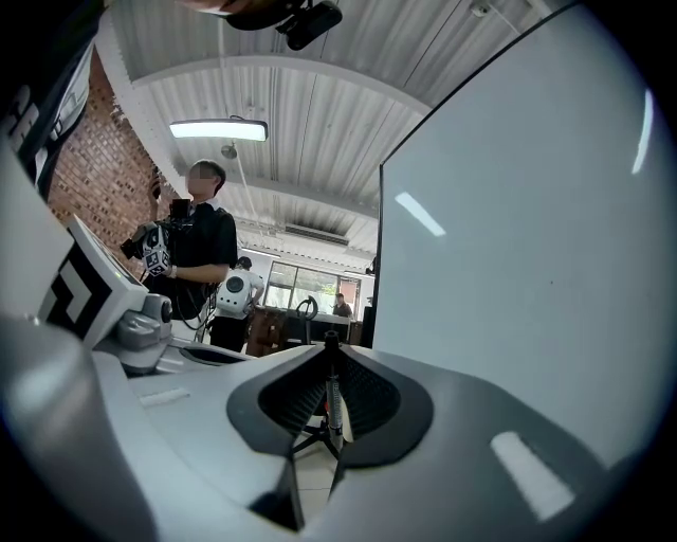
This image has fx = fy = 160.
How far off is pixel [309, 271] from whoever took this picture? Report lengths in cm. That's 457.6 cm.
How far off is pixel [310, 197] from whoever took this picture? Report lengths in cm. That's 231.5 cm.
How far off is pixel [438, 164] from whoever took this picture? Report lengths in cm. That's 30.9 cm.
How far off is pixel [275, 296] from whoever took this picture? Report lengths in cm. That's 433.7 cm.
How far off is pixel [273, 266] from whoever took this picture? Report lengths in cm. That's 446.6 cm.
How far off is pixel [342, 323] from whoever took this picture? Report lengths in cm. That's 178.0 cm.
